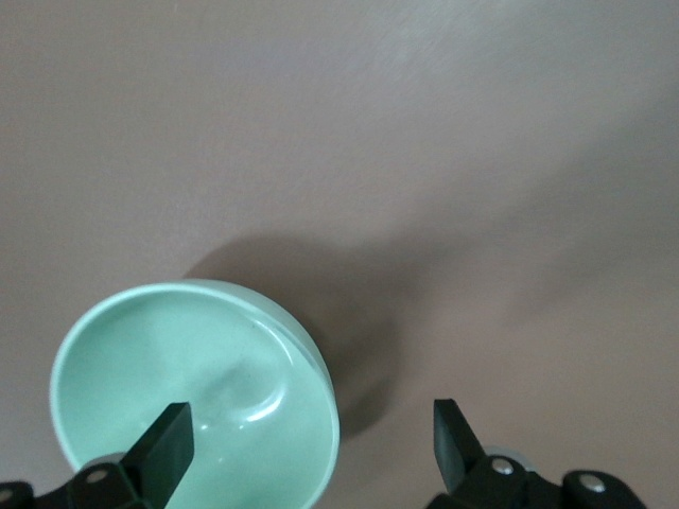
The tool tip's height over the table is 6.2 centimeters.
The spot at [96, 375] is 5.0 centimeters above the table.
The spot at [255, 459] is 3.2 centimeters above the table.
